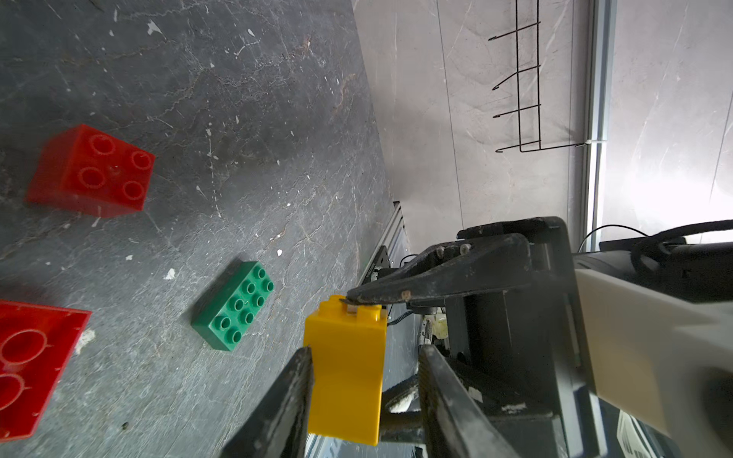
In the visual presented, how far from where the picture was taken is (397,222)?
2.435 ft

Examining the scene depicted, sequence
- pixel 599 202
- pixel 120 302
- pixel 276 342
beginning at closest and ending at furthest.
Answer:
pixel 120 302 < pixel 276 342 < pixel 599 202

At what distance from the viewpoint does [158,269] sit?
177mm

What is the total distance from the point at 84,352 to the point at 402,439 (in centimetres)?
17.4

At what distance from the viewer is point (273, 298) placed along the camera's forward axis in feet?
0.89

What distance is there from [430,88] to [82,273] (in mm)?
686

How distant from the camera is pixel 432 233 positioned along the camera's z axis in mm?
787

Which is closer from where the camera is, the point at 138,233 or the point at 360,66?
the point at 138,233

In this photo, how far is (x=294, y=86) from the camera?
1.133 feet

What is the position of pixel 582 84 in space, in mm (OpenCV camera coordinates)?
(462, -268, 547)

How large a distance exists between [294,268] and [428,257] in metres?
0.20

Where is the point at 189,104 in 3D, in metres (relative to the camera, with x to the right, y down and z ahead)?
(-0.143, -0.086, 0.207)

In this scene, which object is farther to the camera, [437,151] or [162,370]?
[437,151]

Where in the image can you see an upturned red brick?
(28, 369)

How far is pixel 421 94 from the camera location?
65.8cm

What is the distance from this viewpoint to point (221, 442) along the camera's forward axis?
0.20 m

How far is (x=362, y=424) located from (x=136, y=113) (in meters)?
0.22

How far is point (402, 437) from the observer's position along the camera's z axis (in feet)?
0.37
